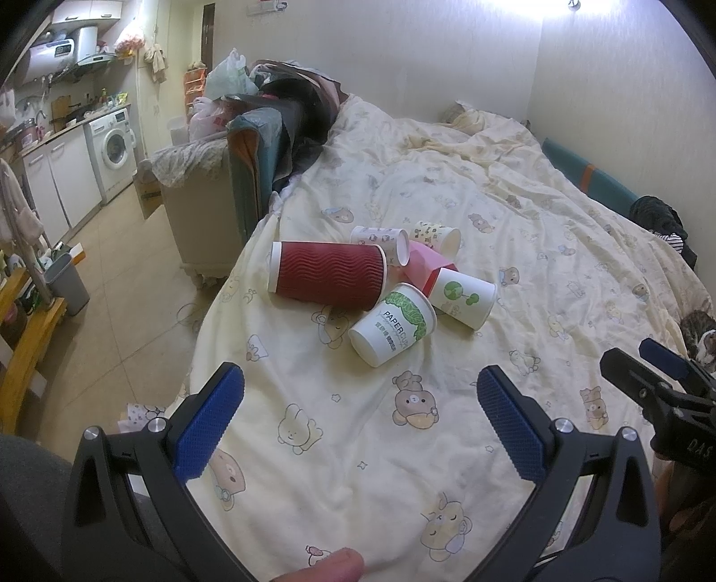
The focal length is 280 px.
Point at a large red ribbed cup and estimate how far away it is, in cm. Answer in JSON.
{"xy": [329, 273], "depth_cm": 30.5}
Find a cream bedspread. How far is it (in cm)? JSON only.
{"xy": [317, 465], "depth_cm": 19.9}
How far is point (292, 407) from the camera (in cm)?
22.6
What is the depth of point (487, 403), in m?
0.10
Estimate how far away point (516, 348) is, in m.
0.34
